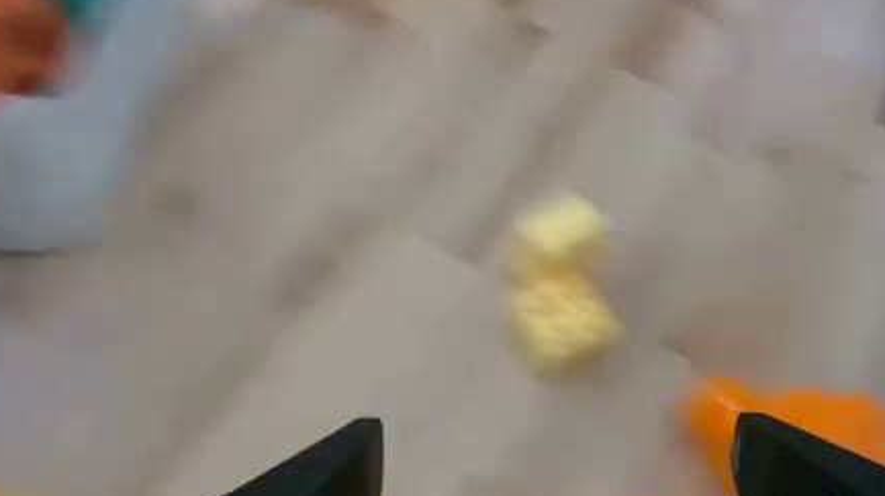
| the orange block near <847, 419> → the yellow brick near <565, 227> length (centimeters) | 13.1 |
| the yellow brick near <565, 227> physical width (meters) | 0.038 |
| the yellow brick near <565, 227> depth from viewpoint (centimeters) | 27.5 |
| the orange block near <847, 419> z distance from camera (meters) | 0.246 |
